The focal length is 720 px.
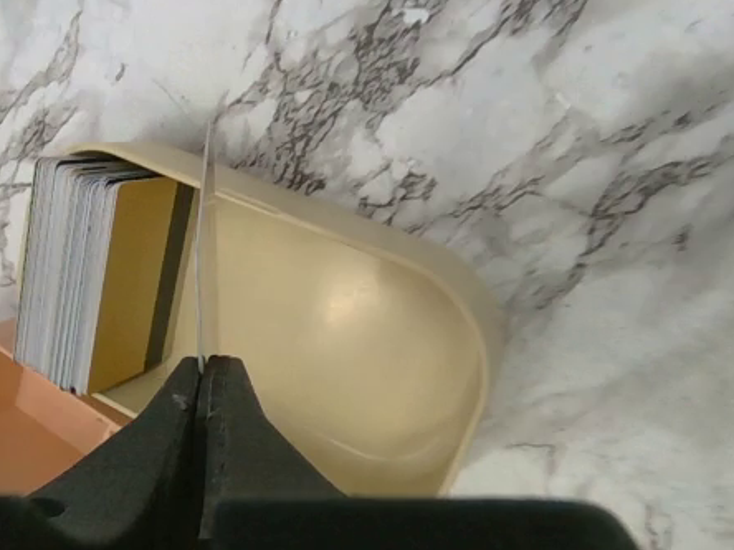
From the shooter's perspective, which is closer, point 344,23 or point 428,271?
point 428,271

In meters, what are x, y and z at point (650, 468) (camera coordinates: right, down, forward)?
(0.094, 0.065, 0.260)

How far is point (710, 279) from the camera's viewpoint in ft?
0.793

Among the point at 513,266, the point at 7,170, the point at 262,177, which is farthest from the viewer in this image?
the point at 7,170

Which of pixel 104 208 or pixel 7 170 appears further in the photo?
pixel 7 170

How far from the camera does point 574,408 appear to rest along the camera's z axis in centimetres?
26.3

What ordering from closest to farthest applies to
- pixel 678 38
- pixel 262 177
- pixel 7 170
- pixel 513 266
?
pixel 678 38, pixel 513 266, pixel 262 177, pixel 7 170

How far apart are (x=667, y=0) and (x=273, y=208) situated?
0.437ft

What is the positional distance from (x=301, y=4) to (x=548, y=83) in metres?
0.092

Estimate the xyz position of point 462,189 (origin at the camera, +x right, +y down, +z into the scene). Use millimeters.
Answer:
(32, -30, 260)

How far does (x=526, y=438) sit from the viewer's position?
0.271 metres

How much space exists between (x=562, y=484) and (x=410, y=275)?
0.303 feet

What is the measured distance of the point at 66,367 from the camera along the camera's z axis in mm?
263

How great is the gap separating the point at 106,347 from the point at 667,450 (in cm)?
20.1

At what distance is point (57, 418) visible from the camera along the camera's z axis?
13.57 inches

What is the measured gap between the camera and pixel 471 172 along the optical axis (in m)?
0.257

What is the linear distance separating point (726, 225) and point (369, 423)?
0.140 metres

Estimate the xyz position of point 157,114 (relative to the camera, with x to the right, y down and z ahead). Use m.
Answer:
(-0.088, -0.067, 0.291)

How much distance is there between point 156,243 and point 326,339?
0.253 feet

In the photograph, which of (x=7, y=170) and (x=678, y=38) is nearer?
(x=678, y=38)

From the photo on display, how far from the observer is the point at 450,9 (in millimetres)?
248

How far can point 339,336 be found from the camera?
11.22 inches

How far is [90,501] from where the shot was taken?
0.071 m
